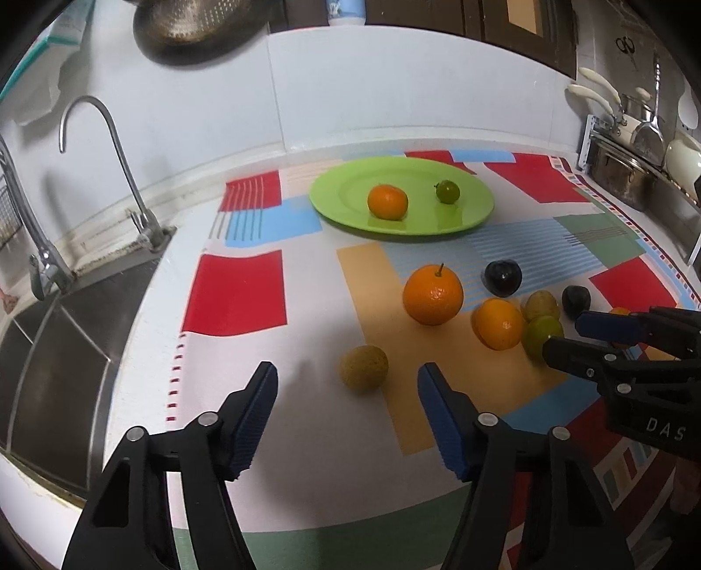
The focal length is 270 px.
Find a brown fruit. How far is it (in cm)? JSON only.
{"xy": [363, 366], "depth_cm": 13.8}
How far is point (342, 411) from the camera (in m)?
0.141
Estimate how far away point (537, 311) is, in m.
0.153
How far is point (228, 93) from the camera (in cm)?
28.2
